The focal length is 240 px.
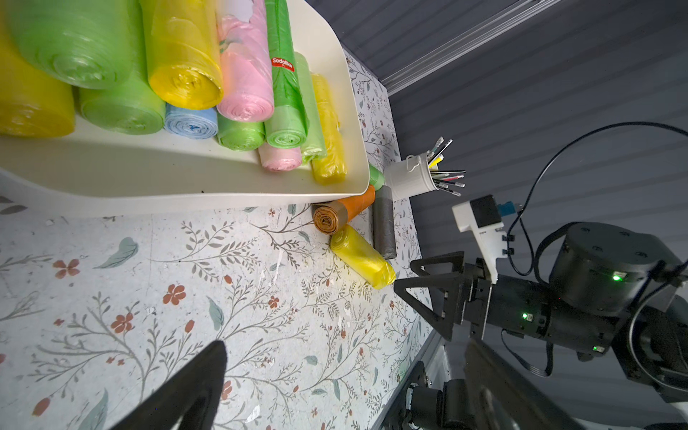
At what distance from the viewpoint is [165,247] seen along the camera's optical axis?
0.207 m

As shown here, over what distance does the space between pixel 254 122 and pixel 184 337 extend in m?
0.196

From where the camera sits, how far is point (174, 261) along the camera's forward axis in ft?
0.693

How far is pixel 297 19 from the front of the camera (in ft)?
1.140

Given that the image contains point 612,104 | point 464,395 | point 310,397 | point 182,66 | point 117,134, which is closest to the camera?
point 182,66

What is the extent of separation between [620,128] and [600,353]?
556 mm

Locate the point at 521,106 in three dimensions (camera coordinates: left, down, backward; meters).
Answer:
(-0.455, -0.260, -0.615)

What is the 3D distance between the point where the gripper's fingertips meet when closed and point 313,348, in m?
0.255

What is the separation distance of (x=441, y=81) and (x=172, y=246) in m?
0.790

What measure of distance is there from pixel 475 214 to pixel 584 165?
51.1 centimetres

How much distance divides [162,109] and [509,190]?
2.395 ft

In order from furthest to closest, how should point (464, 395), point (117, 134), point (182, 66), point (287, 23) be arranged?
point (464, 395)
point (287, 23)
point (117, 134)
point (182, 66)

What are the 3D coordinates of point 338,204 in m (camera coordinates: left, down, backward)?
(0.008, -0.015, -0.358)

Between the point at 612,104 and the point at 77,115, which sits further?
the point at 612,104

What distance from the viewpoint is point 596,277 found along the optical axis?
0.632 feet

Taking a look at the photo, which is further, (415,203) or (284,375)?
(415,203)

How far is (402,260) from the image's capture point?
611 mm

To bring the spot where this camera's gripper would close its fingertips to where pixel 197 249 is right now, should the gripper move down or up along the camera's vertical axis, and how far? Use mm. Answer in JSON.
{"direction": "up", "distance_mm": 20}

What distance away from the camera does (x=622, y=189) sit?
1.706ft

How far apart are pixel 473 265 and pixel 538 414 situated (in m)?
0.236

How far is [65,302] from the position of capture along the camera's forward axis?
0.157m

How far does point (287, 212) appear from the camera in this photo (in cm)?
32.9

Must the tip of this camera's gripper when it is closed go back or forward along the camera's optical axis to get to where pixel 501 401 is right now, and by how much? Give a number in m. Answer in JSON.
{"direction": "back", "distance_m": 0.021}

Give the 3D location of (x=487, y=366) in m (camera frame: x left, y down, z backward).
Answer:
(-0.048, 0.047, -0.080)

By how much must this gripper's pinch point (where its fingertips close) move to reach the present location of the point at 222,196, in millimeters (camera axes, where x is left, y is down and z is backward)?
(91, -63, -85)

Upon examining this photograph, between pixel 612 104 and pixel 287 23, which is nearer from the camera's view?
pixel 287 23

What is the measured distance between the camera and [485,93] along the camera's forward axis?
0.662 meters
